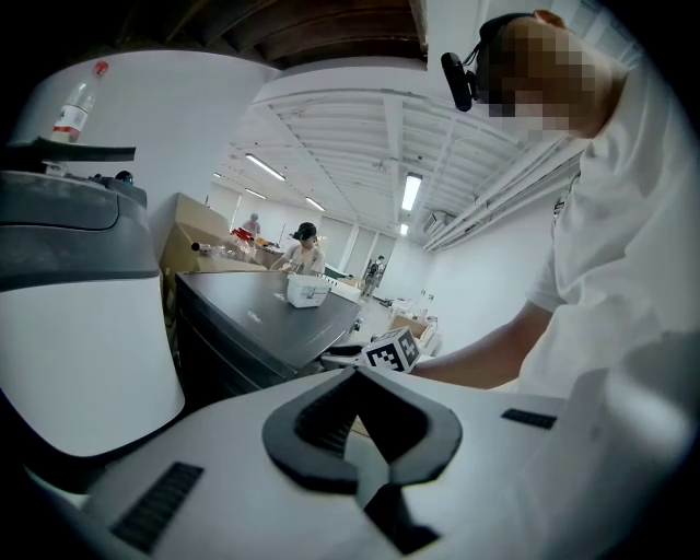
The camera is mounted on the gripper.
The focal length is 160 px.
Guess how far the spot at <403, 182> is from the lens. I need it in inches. 96.2
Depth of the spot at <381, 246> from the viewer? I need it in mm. 4520
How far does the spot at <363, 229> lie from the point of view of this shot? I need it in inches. 179.8
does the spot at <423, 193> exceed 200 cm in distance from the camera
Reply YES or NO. YES
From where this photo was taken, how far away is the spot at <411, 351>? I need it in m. 0.273
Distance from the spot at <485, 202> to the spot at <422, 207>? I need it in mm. 1505
